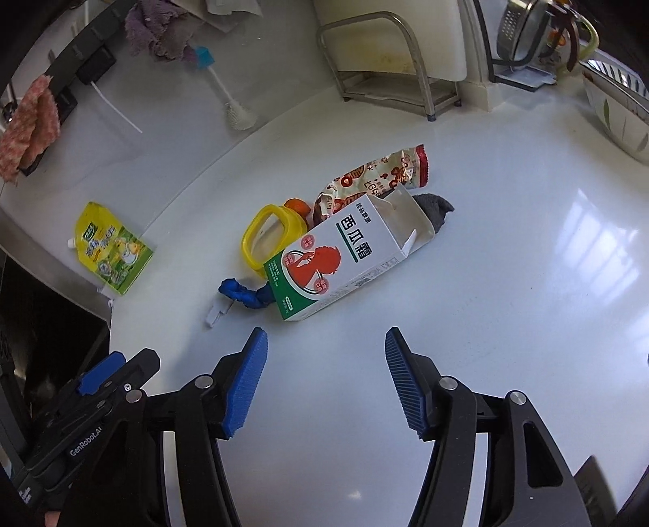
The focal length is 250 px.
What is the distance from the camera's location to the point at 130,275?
381 mm

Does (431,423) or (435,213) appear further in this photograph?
(435,213)

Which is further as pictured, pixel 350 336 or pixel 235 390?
pixel 350 336

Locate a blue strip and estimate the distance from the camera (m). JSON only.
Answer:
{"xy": [243, 293], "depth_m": 0.214}

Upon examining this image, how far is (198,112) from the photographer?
311 millimetres

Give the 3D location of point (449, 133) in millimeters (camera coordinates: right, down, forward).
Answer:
(156, -182, 250)

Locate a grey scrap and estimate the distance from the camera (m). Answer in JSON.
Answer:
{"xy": [434, 208], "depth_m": 0.175}

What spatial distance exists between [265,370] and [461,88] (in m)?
0.439

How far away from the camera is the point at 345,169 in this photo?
280 mm

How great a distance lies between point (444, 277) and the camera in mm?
172

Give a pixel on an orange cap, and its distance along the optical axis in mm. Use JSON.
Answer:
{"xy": [298, 205], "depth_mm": 251}

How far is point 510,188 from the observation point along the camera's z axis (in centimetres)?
18.1

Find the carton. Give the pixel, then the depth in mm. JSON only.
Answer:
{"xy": [345, 259], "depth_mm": 165}

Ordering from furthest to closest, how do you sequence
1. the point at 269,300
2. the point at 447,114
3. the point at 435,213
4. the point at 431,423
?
the point at 447,114, the point at 269,300, the point at 435,213, the point at 431,423

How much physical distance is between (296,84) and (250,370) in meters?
0.469

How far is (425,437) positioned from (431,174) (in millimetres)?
239

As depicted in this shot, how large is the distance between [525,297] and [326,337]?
0.155m

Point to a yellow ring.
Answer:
(269, 235)

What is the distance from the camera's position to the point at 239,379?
0.080 m

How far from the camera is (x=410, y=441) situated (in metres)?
0.126

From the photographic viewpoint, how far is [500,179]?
190mm

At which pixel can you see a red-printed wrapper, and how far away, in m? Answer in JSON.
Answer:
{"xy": [377, 174], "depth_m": 0.199}

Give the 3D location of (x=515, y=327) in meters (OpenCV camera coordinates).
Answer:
(0.130, 0.035, 0.132)
